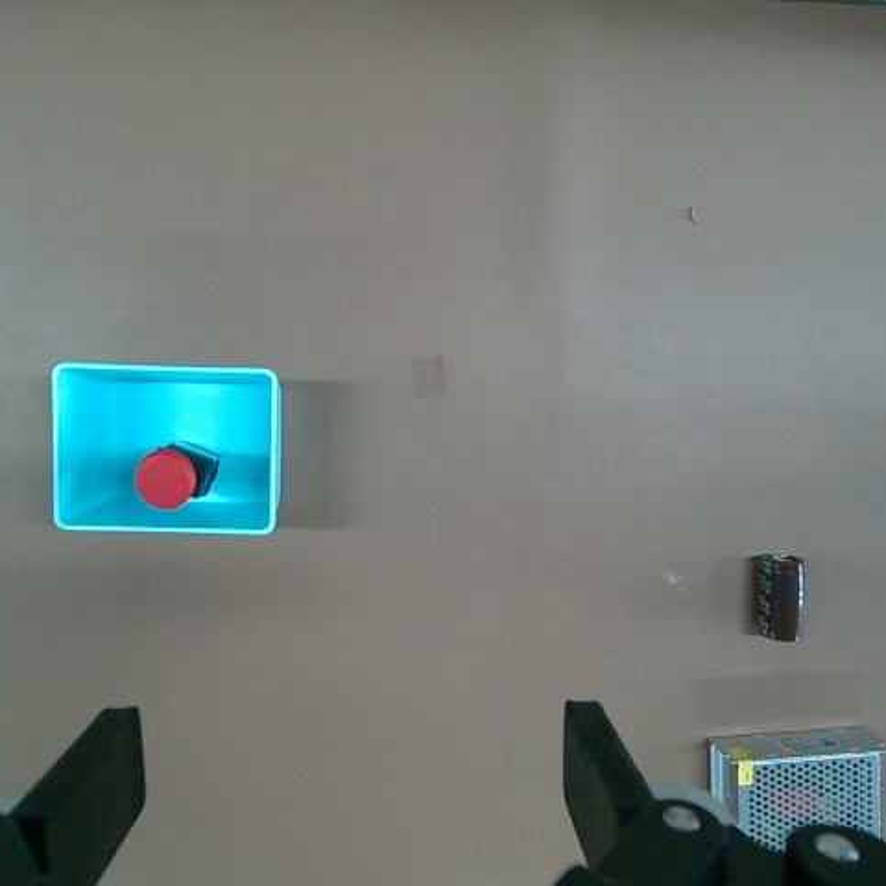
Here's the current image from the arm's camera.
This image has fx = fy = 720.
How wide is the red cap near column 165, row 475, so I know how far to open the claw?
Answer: 3.9 cm.
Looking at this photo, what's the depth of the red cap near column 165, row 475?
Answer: 45.3 cm.
